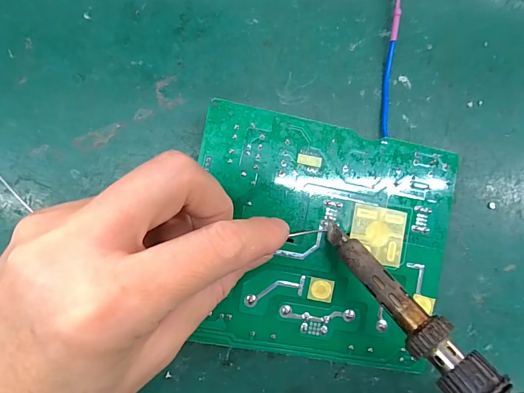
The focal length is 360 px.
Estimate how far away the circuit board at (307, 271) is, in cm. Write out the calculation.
Opposite edges: (198, 162), (452, 204)
Actual span ≈ 12.4 cm
Apparent span = √((452 - 198)² + (204 - 162)²) = 257 px
Depth = focal length × actual span / apparent span = 360 × 12.4 / 257 = 17.4 cm
